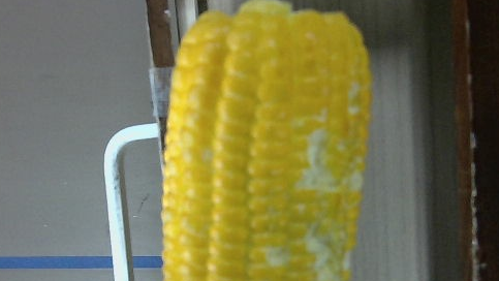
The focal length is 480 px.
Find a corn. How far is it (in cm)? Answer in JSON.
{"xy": [269, 105], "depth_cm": 9.8}
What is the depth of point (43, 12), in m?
0.39
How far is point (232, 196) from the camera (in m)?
0.10
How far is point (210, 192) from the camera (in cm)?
10.3
